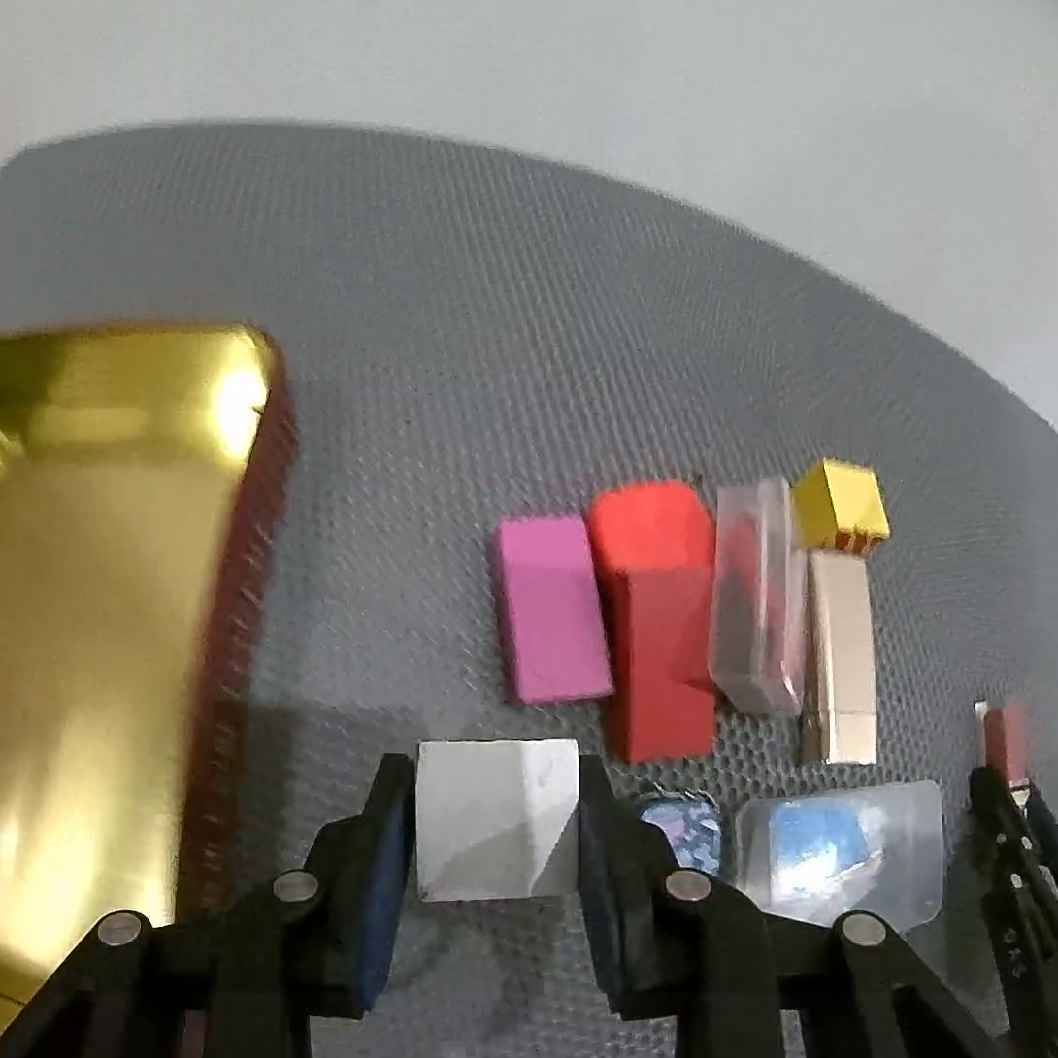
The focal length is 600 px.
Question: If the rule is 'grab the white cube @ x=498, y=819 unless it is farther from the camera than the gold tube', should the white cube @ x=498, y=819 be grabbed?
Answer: Yes.

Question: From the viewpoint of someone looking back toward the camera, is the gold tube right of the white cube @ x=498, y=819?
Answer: No.

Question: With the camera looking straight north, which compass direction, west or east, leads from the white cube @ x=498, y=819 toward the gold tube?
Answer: East.

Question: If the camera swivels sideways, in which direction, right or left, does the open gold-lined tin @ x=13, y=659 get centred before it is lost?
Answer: Left.

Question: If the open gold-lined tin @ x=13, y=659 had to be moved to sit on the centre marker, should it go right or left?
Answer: Right.

